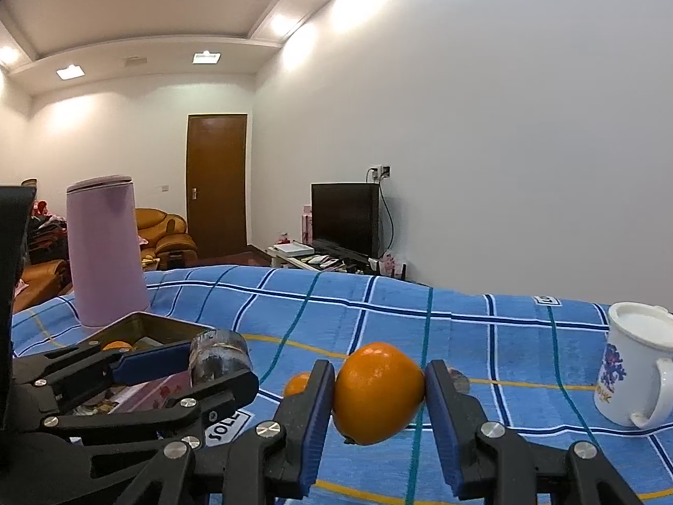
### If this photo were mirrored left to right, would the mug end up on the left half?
yes

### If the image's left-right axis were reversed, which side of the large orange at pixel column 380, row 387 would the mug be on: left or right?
left

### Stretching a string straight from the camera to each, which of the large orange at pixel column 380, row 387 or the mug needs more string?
the mug

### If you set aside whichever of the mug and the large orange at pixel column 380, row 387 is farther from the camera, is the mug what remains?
no

